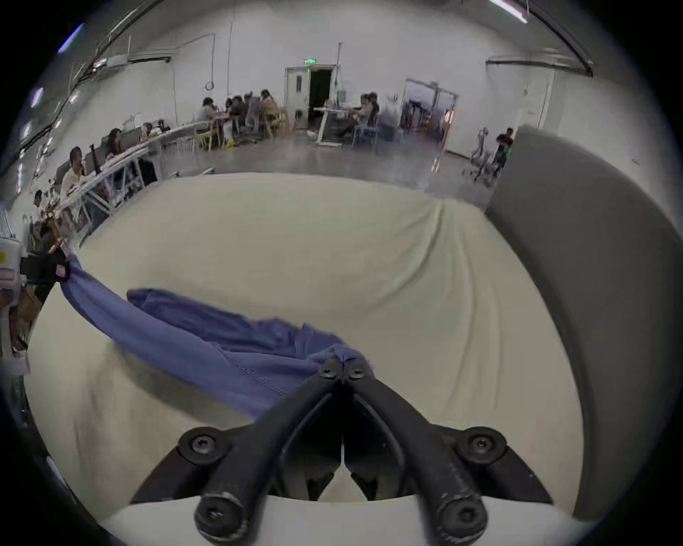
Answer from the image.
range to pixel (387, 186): 2.7 ft
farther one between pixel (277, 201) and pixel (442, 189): pixel (442, 189)
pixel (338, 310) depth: 1.2 ft
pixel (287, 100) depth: 14.7 ft
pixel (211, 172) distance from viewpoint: 6.9 ft
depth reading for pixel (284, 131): 14.2 ft
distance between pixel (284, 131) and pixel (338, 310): 18.7 ft
